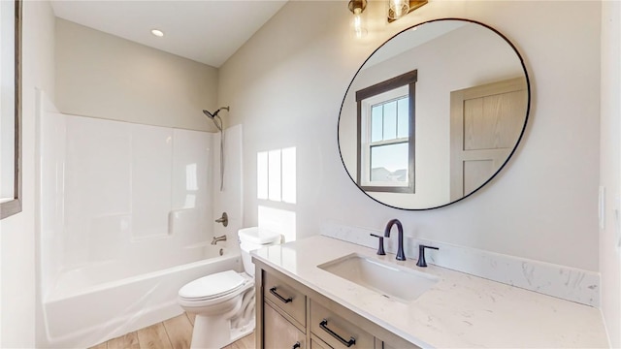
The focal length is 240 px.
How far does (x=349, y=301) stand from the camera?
0.81m

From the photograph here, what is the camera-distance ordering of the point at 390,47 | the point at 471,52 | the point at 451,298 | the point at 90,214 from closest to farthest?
the point at 451,298
the point at 471,52
the point at 390,47
the point at 90,214

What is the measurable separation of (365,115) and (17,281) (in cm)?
202

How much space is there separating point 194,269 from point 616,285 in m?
2.48

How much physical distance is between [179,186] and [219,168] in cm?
52

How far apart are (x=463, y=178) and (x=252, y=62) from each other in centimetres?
227

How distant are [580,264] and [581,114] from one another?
1.62 feet

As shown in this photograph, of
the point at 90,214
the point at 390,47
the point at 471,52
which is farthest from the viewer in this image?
the point at 90,214

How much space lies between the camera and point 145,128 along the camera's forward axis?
8.80ft

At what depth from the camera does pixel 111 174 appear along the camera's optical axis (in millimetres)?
2486

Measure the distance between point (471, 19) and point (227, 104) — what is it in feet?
8.59

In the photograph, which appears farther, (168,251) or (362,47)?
(168,251)

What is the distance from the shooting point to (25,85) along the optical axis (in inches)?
51.6

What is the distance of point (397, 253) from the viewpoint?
1194mm

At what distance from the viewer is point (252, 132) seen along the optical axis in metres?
2.49

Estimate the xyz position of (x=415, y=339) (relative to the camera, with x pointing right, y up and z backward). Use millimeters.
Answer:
(275, -432, -623)

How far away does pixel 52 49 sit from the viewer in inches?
82.7

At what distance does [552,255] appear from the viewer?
84 centimetres

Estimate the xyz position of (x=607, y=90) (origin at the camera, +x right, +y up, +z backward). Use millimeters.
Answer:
(826, 233, -662)

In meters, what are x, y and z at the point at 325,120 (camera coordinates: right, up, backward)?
(0.11, 0.38, -1.67)

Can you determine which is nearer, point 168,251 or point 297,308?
point 297,308

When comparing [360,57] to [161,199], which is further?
[161,199]

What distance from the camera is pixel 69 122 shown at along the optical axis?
2279mm
